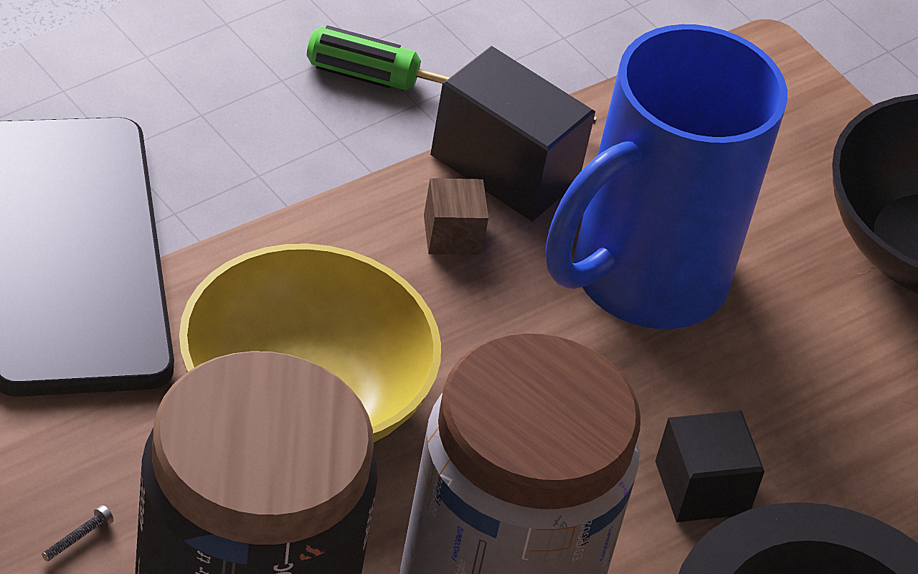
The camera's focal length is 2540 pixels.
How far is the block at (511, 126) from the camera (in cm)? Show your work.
Physical span: about 5.0 cm
Endpoints: (477, 179), (543, 79)
Span in the image = sqrt((543 - 477)^2 + (179 - 79)^2) = 120 px
Depth = focal length * physical span / span in the image = 2540 * 5.0 / 120 = 105.8 cm
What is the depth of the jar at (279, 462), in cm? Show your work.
Physical span: about 7.6 cm
Endpoints: (142, 462), (375, 462)
Span in the image = 375 - 142 = 233 px
Depth = focal length * physical span / span in the image = 2540 * 7.6 / 233 = 82.8 cm
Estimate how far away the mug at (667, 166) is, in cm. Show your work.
Physical span: about 12.4 cm
Endpoints: (621, 318), (711, 26)
Span in the image = sqrt((711 - 621)^2 + (318 - 26)^2) = 306 px
Depth = focal length * physical span / span in the image = 2540 * 12.4 / 306 = 102.9 cm
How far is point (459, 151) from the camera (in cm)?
106.3
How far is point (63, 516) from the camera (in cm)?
92.7
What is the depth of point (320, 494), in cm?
79.8
